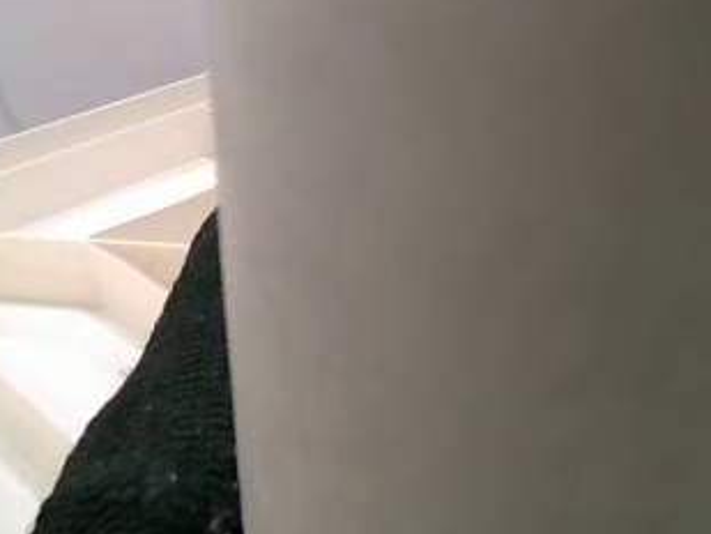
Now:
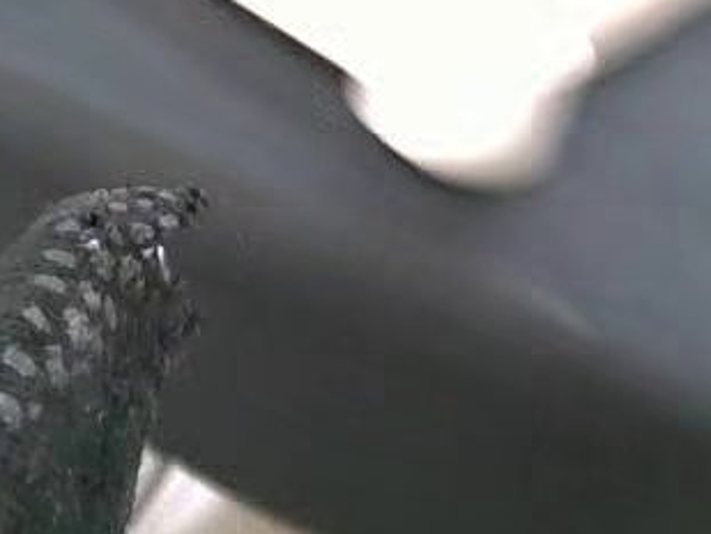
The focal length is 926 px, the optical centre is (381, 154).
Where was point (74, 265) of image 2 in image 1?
on the gripper
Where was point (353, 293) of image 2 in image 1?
out of view
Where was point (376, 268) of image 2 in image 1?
out of view
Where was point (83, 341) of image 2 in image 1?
on the gripper
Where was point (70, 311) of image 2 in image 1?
on the gripper
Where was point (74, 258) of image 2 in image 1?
on the gripper
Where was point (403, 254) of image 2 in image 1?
out of view
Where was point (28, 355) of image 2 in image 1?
on the gripper
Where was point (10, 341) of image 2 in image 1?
on the gripper
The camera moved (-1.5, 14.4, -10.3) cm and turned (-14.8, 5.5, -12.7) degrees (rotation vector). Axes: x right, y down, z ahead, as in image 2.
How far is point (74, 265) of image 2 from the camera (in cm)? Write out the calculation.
Match in image 1: it moves with the camera, so can't triangulate
Depth ~ 7.8 cm
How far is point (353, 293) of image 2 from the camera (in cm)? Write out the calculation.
Match in image 1: out of view, so can't triangulate
Depth ~ 21.3 cm
